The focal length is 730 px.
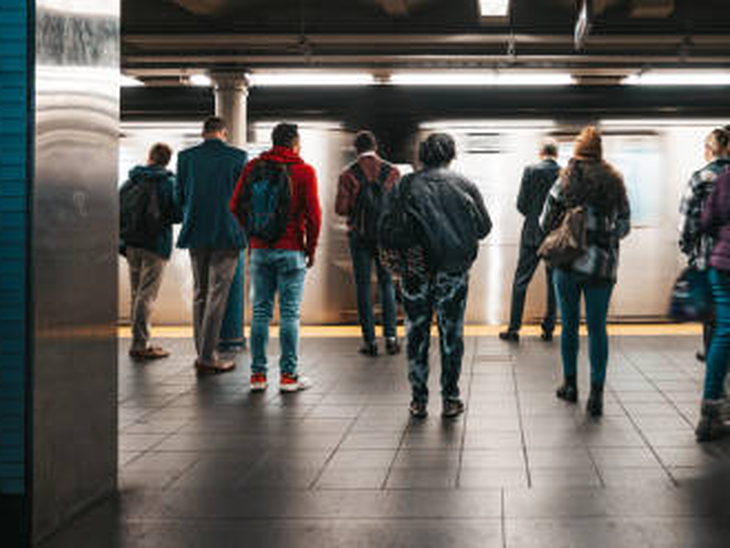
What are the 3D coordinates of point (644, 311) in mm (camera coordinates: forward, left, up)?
(7291, -2916, -399)

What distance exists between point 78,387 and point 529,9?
614 cm

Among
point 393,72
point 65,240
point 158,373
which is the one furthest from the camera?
point 393,72

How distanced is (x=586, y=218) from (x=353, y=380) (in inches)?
83.3

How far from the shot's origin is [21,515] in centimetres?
289

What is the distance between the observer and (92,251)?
3164 mm

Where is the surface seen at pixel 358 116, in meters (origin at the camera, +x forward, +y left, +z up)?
(7.33, 0.05, 1.60)

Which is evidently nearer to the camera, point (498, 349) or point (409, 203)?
point (409, 203)

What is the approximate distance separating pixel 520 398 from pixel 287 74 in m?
4.32

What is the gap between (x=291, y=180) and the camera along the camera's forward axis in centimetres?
483

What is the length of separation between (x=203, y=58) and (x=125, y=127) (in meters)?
1.23

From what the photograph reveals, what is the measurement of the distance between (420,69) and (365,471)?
15.4ft

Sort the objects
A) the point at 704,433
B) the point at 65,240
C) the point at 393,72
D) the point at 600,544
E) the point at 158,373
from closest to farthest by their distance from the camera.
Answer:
the point at 600,544
the point at 65,240
the point at 704,433
the point at 158,373
the point at 393,72

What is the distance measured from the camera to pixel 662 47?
6.59 m

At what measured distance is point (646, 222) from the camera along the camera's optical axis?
23.5 feet

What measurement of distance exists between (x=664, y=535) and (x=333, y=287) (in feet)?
17.5

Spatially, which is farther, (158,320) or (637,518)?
(158,320)

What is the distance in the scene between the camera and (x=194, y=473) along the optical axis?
352 cm

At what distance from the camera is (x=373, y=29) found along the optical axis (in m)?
6.99

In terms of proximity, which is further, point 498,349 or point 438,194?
point 498,349

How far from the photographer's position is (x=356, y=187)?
19.2 ft

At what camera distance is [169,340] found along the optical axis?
7127 mm

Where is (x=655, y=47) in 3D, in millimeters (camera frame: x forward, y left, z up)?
(6602, -2815, 2194)
